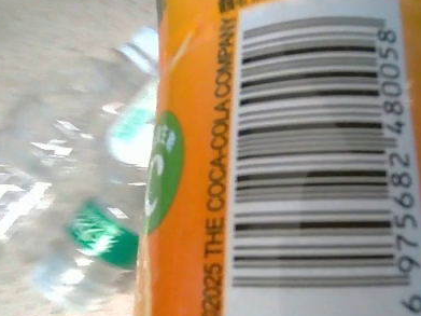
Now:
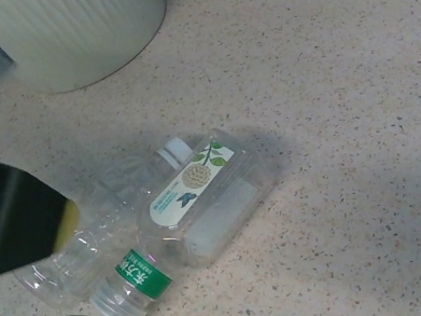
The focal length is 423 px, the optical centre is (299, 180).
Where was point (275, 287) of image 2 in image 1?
hidden
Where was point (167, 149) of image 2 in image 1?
[132, 44]
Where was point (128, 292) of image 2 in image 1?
[87, 265]
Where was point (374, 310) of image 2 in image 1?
out of view
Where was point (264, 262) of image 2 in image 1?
hidden
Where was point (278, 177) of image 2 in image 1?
hidden
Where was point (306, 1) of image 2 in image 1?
out of view
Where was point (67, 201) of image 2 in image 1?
moved
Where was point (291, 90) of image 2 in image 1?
out of view
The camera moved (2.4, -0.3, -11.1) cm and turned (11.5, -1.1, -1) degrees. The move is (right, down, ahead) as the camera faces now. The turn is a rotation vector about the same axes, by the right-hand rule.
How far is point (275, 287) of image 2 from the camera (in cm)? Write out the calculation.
Same point in image 1: hidden, so can't triangulate
Depth by eye ≈ 32.0 cm
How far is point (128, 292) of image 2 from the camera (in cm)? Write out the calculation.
Same point in image 1: (87, 265)
Lens distortion: small
With the camera's turn undone = (87, 265) rotated by (-11.5, 1.1, 1) degrees = (82, 353)
Disparity in y = 353 - 292 = 61 px
Pixels from centre = 353 - 180 = 173 px
Depth = (focal length * move down - pixels from centre * move ahead) / disparity = (423 * (-0.3) - 173 * (-11.1)) / 61 = (-126.9 - (-1920.3)) / 61 = 1793.4 / 61 = 29.4 cm
